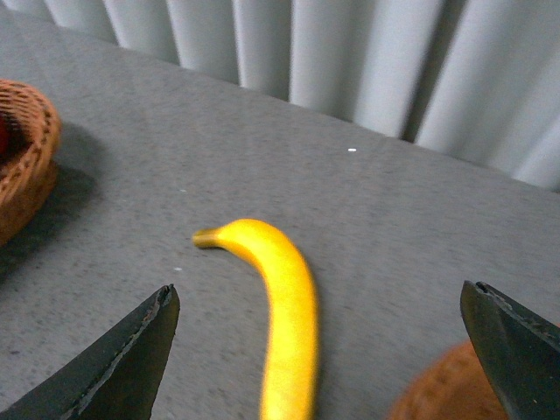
i need the depth for the point at (486, 105)
Give it in mm. Answer: 364
Tell me how far into the scene the point at (477, 325) sits, measured from the camera. Give it in mm. Answer: 93
Under 190mm from the camera, the point at (400, 20)? Write 1 for yes and 0 for no. Answer: 0
I need to know which of the point at (359, 194) and the point at (524, 297) is farther from the camera. Answer: point at (359, 194)
Estimate how far from the lens the point at (486, 154) is. Give it in mm. Answer: 402
What is the true 3D distance from the point at (486, 154) to the point at (521, 153)? Give it in mm. Answer: 37
Under 200mm from the camera, the point at (521, 153)? Write 1 for yes and 0 for no. Answer: 0
Straight-line distance, the point at (477, 325) to the point at (400, 20)? Give it in mm. Answer: 338
